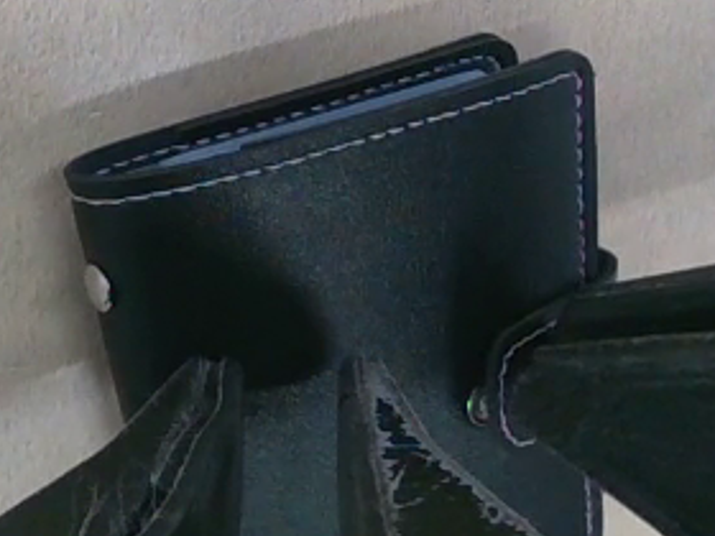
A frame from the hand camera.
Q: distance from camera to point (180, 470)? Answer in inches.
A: I'd estimate 4in.
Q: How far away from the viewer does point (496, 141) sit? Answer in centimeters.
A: About 16cm.
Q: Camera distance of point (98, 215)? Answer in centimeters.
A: Depth: 14cm.
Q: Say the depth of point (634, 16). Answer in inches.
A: 7in, roughly.
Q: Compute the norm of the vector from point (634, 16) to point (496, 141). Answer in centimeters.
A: 5cm or so.
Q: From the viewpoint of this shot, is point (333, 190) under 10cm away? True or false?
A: false
